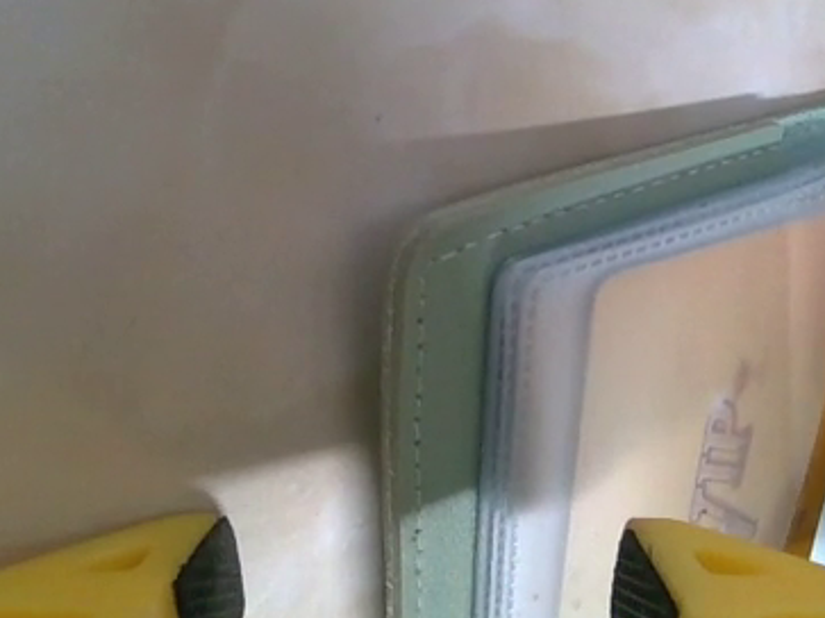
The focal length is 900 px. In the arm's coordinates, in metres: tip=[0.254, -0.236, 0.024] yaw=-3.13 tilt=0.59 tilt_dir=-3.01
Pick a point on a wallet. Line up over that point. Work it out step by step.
Wallet: at (701, 328)
Where the gripper would land: (396, 528)
Error right in the image ≈ 0.042 m
Error up in the image ≈ 0.015 m
Image right, in the arm's axes = (cos(yaw), sin(yaw)) = (cos(-3.13), sin(-3.13)) = (-1.000, -0.012)
Image up, in the arm's axes = (-sin(yaw), cos(yaw)) = (0.012, -1.000)
Move = error right × image right + error up × image up = 0.042 × (-1.000, -0.012) + 0.015 × (0.012, -1.000) = (-0.042, -0.016) m
New position = tip + move = (0.254, -0.236) + (-0.042, -0.016) = (0.212, -0.252) m
Distance to move = √((-0.042)² + (-0.016)²) = 0.045 m
Already lined up (within 0.02 m)? 0.045 ≥ 0.02, so no
